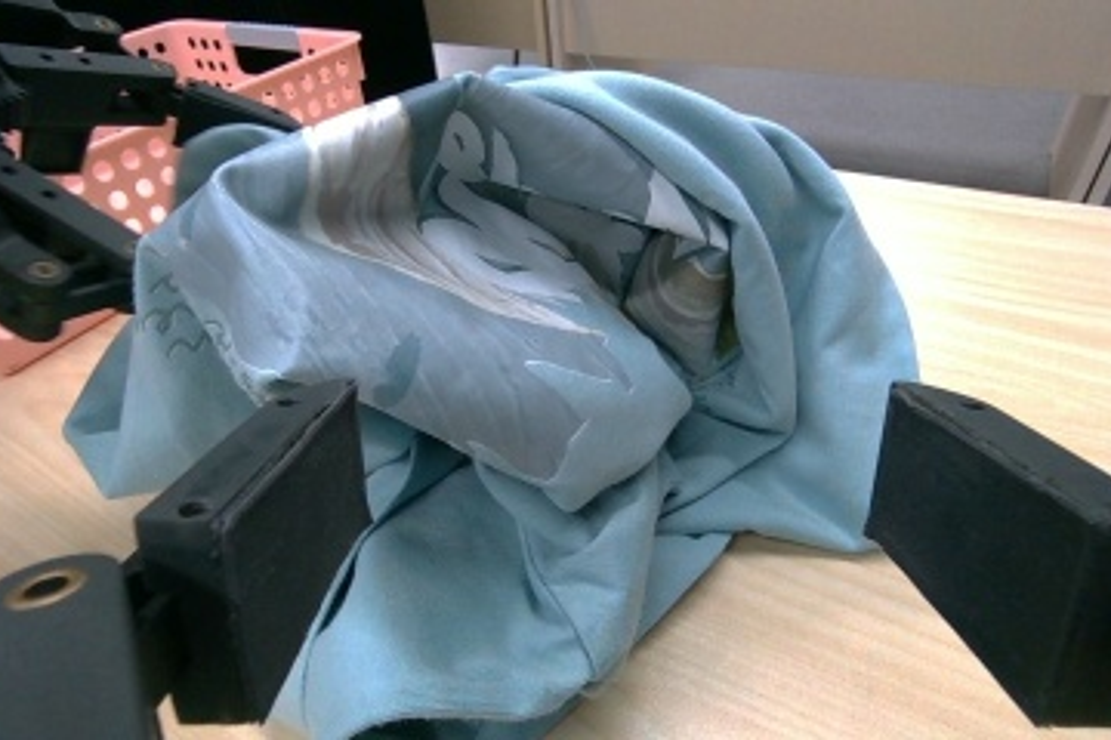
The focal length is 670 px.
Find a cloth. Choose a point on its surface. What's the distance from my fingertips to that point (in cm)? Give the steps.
Where the fingertips would meet: at (610, 409), depth ≈ 11.2 cm
Cloth: at (557, 251), depth ≈ 20.6 cm
Ahead = object depth - fingertip depth = 20.6 - 11.2 = 9.4 cm
Right of the fingertips ≈ -0.9 cm
Down from the fingertips ≈ -4.3 cm
Straight-line distance = sqrt(ahead^2 + right^2 + down^2) = sqrt(9.4^2 + (-0.9)^2 + (-4.3)^2) = 10.4 cm
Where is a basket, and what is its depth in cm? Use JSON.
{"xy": [124, 180], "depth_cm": 33.7}
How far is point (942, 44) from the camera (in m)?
1.301
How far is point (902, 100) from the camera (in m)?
2.166
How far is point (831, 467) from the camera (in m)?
0.212
